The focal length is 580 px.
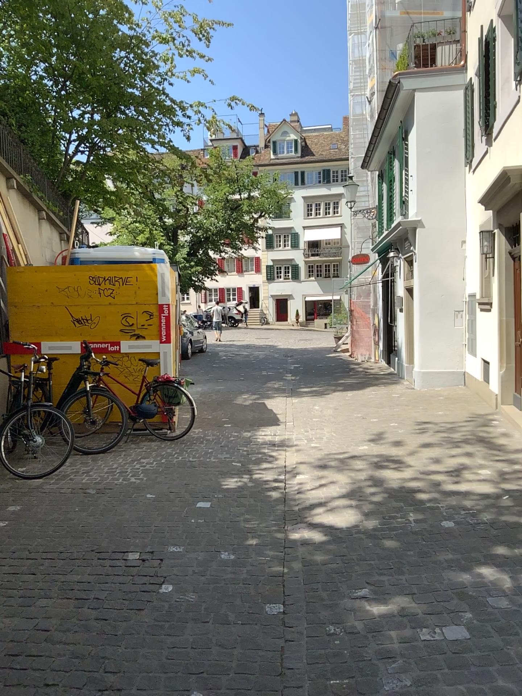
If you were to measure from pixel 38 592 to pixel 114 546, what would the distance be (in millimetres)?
667

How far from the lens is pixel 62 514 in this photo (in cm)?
436

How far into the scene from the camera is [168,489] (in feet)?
16.1

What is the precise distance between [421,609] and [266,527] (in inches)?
56.6

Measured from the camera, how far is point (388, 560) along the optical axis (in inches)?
137

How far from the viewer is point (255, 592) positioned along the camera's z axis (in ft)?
10.5

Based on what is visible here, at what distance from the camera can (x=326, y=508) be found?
14.5 feet

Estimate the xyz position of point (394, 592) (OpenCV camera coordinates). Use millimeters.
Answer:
(698, 1304, 3080)

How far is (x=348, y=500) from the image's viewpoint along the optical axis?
4547 millimetres

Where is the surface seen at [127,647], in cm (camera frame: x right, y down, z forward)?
(-62, 139, 269)

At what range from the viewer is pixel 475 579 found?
3162 millimetres

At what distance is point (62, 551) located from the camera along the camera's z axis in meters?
3.71

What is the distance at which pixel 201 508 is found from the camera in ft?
14.7

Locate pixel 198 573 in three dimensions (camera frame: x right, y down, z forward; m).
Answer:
(-0.37, 1.34, 3.42)
